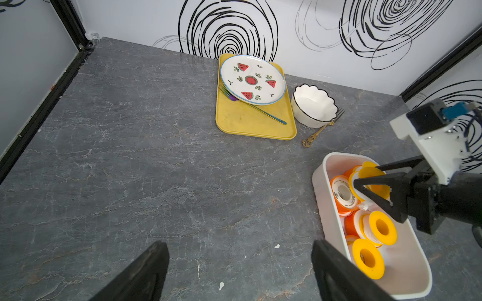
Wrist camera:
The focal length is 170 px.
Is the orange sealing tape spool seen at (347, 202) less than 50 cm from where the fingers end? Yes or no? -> Yes
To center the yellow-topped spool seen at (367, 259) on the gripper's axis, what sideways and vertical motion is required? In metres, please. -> In the tool frame, pointing the fingers straight at the yellow-topped spool seen at (367, 259) calls for a shift of 0.230 m to the right and 0.209 m down.
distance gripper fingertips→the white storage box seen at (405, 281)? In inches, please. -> The white storage box seen at (405, 281) is 15.9 in away.
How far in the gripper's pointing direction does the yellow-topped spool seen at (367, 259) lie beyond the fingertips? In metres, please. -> 0.125 m along the approach axis.
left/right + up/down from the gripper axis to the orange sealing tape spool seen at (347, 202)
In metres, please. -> The sideways and vertical offset from the gripper's axis to the orange sealing tape spool seen at (347, 202) is 0.218 m to the right and 0.150 m down.
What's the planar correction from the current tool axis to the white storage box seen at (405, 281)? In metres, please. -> Aligning the claw with the white storage box seen at (405, 281) in the gripper's frame takes 0.302 m to the right and 0.245 m down.
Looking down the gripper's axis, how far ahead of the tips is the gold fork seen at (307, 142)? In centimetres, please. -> Roughly 36.0 cm ahead of the tips.
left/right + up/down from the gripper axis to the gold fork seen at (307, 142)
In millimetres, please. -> The sideways and vertical offset from the gripper's axis to the gold fork seen at (307, 142) is 186 mm to the right and 98 mm down.
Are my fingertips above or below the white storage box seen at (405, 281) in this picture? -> The fingertips appear above the white storage box seen at (405, 281) in the picture.
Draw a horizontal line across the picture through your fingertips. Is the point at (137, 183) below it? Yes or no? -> No.
